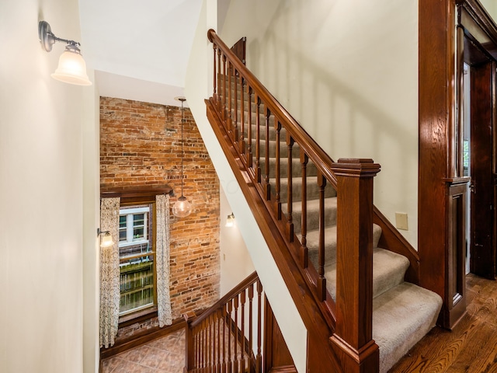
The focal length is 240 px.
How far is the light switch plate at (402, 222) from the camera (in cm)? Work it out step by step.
Endpoints: (402, 212), (402, 230)
True size ≈ 13.6 cm
Size in pixels = 230 − 212 = 18 px
Depth = focal length × true size / size in pixels = 240 × 13.6 / 18 = 181.3 cm
